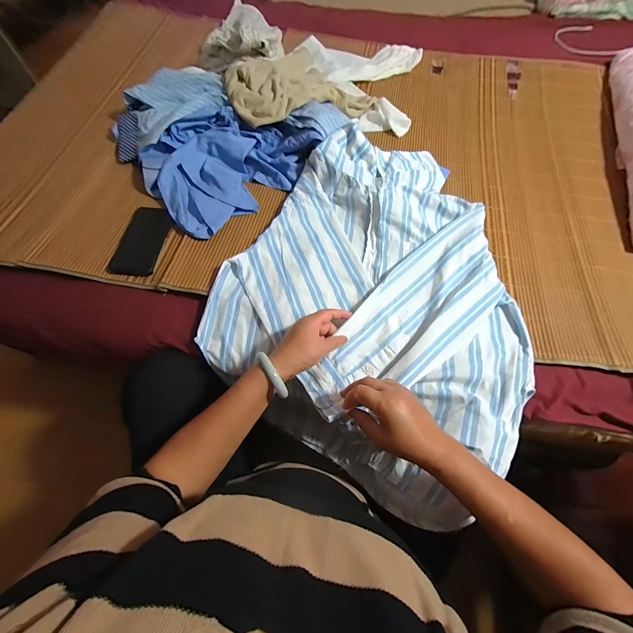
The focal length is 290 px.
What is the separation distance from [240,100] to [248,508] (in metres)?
0.744

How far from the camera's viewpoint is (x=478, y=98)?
32.00 inches

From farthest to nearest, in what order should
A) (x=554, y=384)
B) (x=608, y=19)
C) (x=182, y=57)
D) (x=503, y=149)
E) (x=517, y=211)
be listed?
1. (x=608, y=19)
2. (x=182, y=57)
3. (x=503, y=149)
4. (x=517, y=211)
5. (x=554, y=384)

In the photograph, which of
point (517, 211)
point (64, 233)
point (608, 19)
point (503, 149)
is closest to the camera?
point (64, 233)

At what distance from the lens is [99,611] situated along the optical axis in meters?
0.172

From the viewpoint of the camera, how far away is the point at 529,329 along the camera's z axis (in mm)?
513

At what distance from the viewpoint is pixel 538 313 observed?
52.4cm

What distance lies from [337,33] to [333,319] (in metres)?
1.003

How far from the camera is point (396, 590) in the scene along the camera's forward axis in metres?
0.233

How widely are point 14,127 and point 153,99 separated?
342 mm

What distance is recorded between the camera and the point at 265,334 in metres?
0.494

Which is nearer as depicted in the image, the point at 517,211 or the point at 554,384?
the point at 554,384

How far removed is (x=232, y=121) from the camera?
2.066 feet

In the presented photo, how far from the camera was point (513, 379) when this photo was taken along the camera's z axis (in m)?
0.463

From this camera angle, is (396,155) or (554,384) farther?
(396,155)

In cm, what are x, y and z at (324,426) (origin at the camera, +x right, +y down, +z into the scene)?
(1.7, 22.5, 58.9)

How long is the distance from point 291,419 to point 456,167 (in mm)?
717

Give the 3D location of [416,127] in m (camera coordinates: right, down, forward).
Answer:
(0.267, -0.507, 0.770)

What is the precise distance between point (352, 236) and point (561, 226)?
449 millimetres

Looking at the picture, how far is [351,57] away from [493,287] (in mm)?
804

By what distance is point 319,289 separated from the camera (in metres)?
0.529

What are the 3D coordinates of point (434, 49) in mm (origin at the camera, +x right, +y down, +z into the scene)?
(365, -823, 884)

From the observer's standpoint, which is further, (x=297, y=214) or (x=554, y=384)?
(x=297, y=214)
